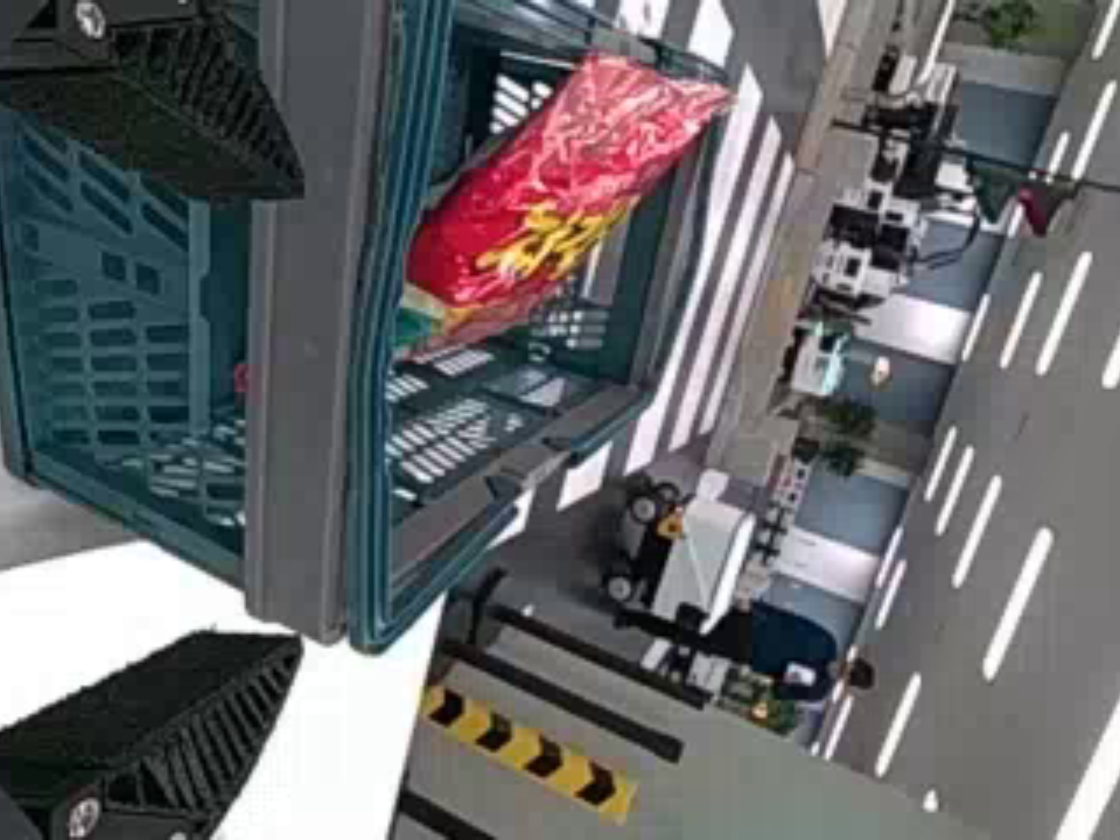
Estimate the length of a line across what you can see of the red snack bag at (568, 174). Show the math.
True size ≈ 14.1 cm
Edge pixels: (431, 312), (666, 77)
Size in the image = √((666 - 431)² + (312 - 77)²) = 332 px
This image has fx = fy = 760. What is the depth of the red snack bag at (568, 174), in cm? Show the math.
Depth = focal length × true size / size in the image = 760 × 14.1 / 332 = 32.3 cm
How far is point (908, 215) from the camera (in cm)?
913.1
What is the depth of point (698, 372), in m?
5.19
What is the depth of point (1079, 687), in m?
4.22
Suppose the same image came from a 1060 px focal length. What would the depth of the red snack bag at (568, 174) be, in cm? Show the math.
Depth = focal length × true size / size in the image = 1060 × 14.1 / 332 = 45.0 cm
